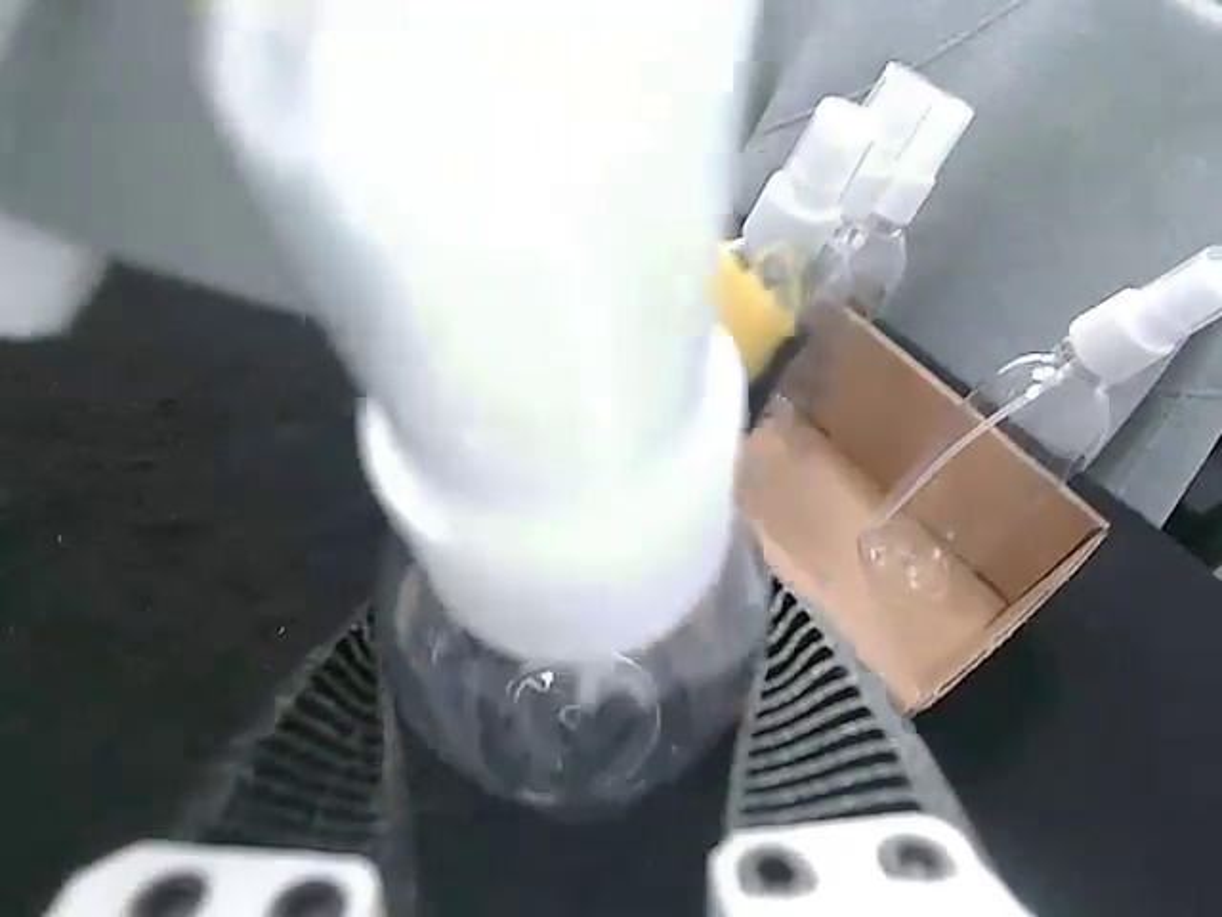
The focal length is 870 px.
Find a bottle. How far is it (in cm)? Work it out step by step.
Pixel: (1045, 400)
Edge pixels: (1002, 370), (1092, 458)
Span in pixels = sqrt((1092 - 1002)^2 + (458 - 370)^2) = 126 px
True span: about 4.0 cm
Distance = focal length * true span / span in pixels = 870 * 4.0 / 126 = 27.6 cm
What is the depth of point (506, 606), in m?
0.082
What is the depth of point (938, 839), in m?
0.077
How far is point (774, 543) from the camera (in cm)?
30.2
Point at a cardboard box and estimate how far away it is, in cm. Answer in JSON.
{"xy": [812, 486], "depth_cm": 33.4}
